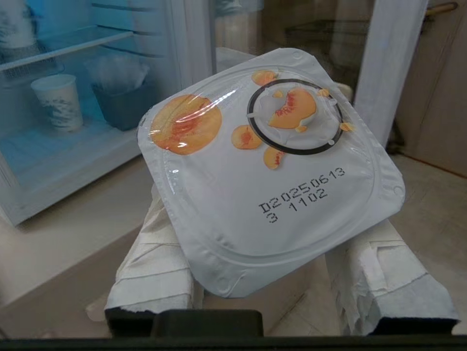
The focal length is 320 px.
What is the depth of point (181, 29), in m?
0.532
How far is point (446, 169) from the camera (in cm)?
171.9
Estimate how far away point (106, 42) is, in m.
0.550
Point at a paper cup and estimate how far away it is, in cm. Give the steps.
Pixel: (57, 103)
Opposite edges: (52, 75), (61, 131)
Size in the image = √((61 - 52)² + (131 - 75)²) = 57 px
Actual size ≈ 10.0 cm
Depth = focal length × actual size / size in the image = 320 × 10.0 / 57 = 56.1 cm
